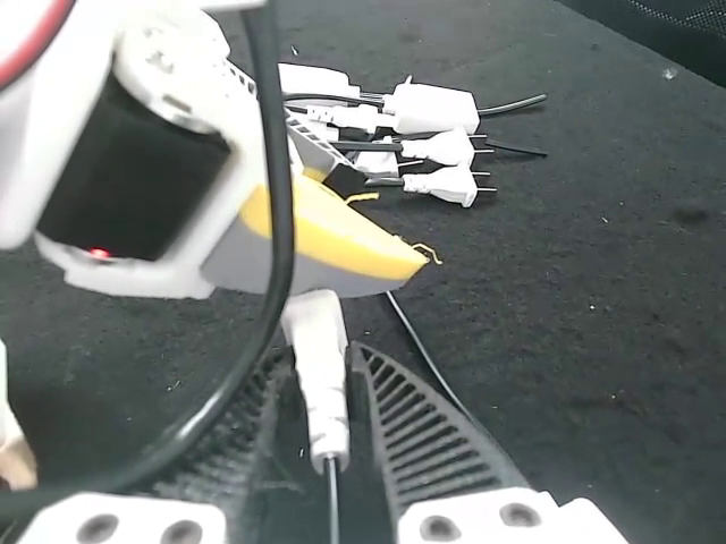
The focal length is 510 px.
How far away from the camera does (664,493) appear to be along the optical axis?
0.191m

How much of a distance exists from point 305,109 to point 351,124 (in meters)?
0.027

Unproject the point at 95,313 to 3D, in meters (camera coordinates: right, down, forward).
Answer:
(-0.110, 0.020, 0.218)

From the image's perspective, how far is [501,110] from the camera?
12.96 inches

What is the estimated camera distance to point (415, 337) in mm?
220

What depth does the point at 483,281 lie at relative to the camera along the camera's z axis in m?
0.244

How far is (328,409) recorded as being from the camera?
0.378 feet

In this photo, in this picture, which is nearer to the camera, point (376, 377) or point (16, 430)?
point (376, 377)

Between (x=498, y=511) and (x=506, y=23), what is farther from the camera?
(x=506, y=23)

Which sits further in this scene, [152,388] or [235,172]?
[152,388]

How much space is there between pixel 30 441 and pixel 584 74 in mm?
386

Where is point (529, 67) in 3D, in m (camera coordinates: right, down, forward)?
(0.122, -0.139, 0.365)

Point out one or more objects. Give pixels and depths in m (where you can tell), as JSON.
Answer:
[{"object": "white two-prong plug", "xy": [319, 391], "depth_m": 0.117}, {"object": "black cable", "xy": [279, 227]}]

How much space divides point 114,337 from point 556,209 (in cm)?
22.5

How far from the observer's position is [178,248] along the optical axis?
110mm

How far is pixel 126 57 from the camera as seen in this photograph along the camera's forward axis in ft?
0.288

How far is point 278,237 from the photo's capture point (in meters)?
0.102

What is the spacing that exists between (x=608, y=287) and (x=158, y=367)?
206mm
